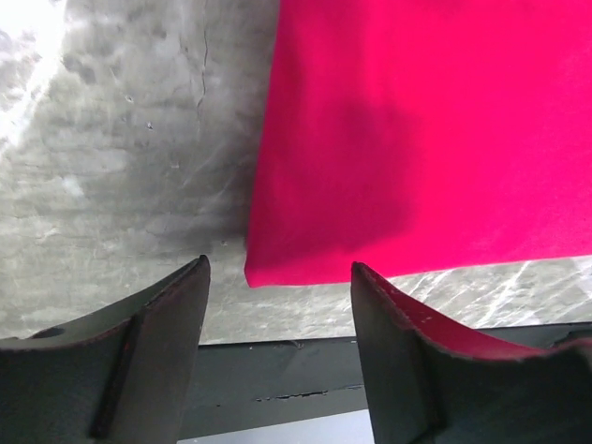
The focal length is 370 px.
Tell me how far into the scene pixel x=74, y=105 sits, measured from the camera. Answer in cm. -> 10.6
Tell me how far into the scene pixel x=392, y=25 sits, measured from the camera. Answer in cm. -> 11.1
Tell me how far into the scene pixel x=537, y=177 sits, measured from the camera. Answer in cm. -> 17.3
